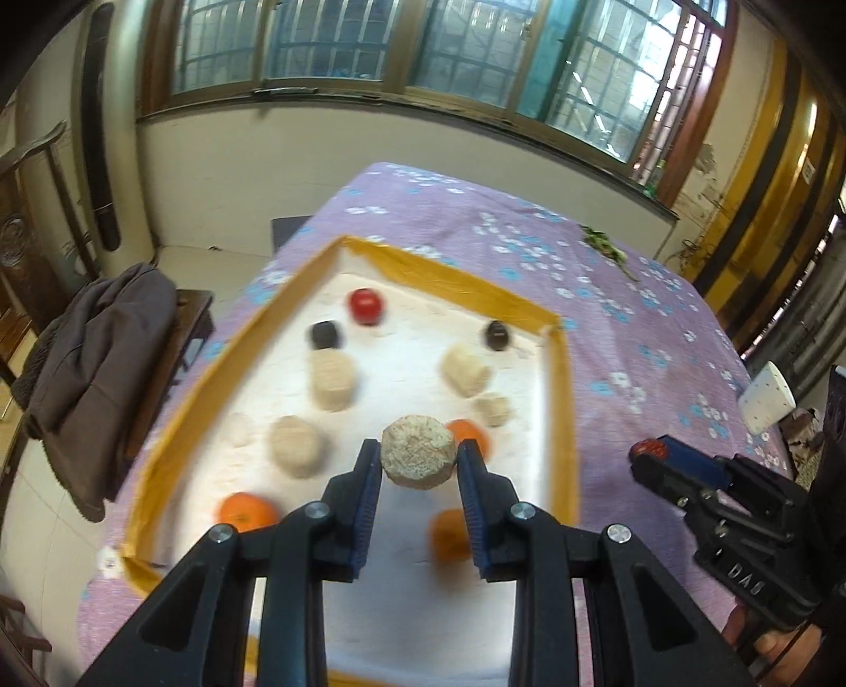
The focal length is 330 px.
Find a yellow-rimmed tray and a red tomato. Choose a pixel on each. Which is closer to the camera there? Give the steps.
Yellow-rimmed tray: at (415, 621), depth ≈ 13.8 cm
Red tomato: at (365, 304), depth ≈ 25.6 cm
Comparison: 13.8 < 25.6
Answer: yellow-rimmed tray
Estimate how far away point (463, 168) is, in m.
1.109
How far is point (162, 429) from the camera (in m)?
0.172
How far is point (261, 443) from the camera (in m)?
0.184
